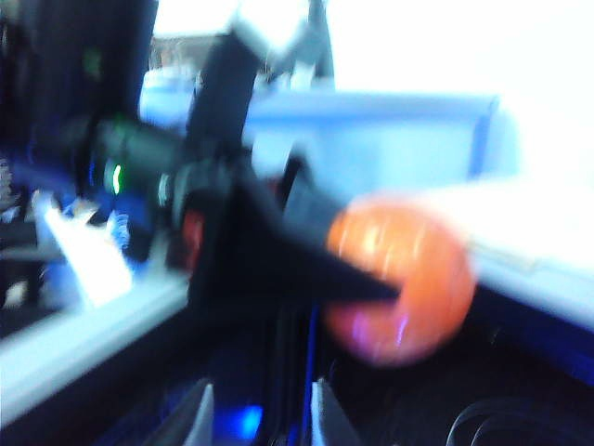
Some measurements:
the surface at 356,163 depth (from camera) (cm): 59.6
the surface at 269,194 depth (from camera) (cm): 17.5
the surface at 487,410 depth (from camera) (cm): 43.2
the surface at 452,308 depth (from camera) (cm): 17.8
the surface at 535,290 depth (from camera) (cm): 22.5
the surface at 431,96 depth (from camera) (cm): 64.9
